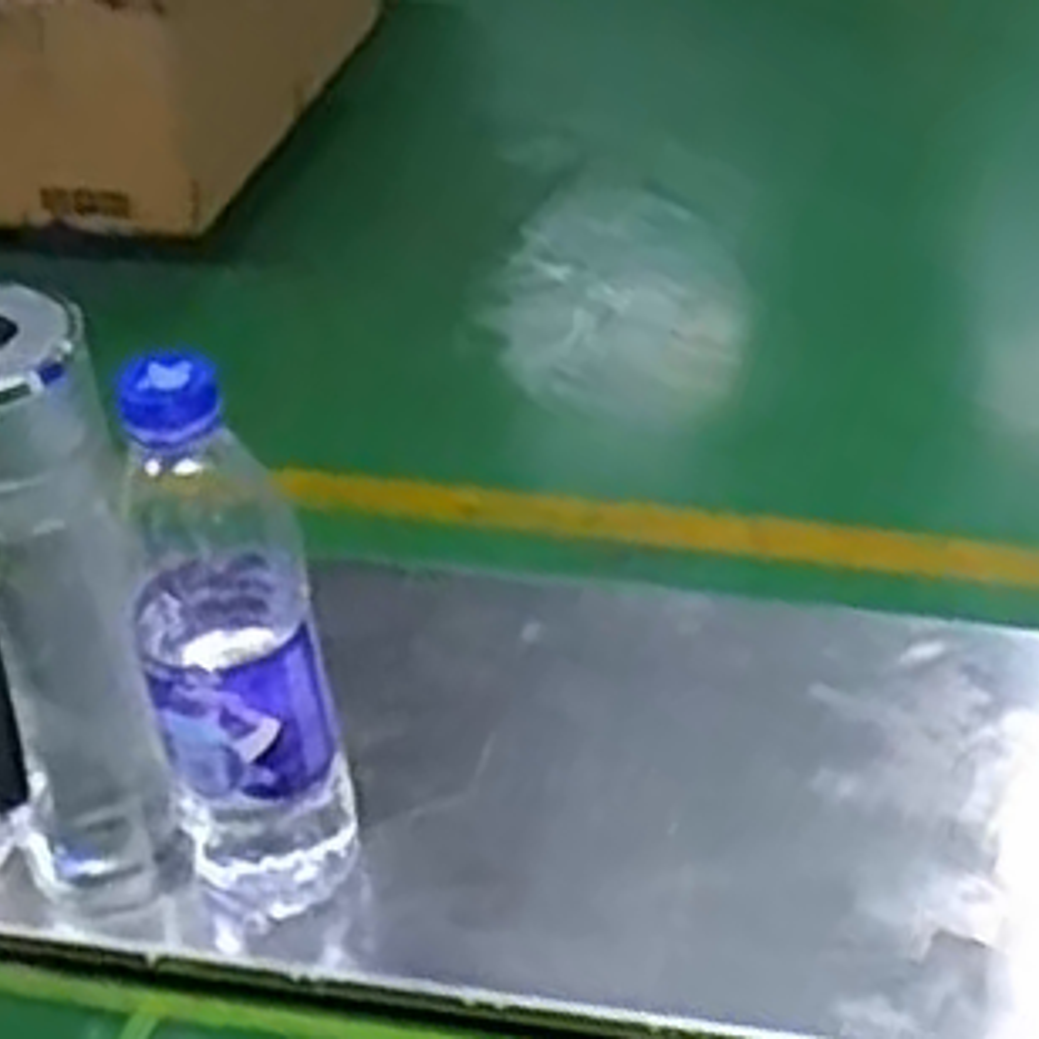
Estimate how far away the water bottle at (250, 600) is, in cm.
70.5
